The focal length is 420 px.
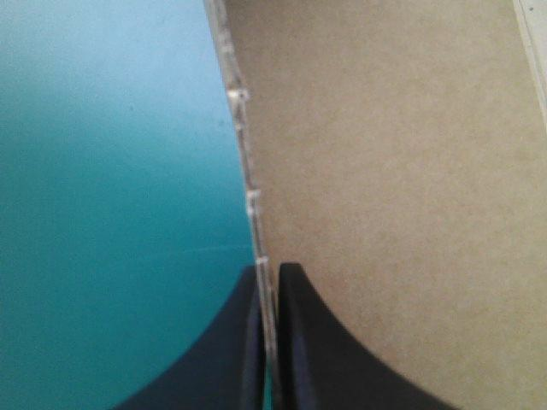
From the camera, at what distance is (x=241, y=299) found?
0.309 feet

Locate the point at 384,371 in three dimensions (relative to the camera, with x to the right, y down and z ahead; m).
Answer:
(0.018, 0.030, 0.068)

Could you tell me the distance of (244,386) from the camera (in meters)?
0.064

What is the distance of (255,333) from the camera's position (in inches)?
3.28

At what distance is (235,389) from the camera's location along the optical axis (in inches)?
2.48

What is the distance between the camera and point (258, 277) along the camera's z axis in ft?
0.352

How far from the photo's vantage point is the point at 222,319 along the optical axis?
8.6 cm

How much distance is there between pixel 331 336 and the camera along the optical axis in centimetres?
8.0

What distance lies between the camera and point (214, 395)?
6.1cm

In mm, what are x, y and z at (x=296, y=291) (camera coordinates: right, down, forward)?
(6, 25, 98)

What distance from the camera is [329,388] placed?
2.47 inches
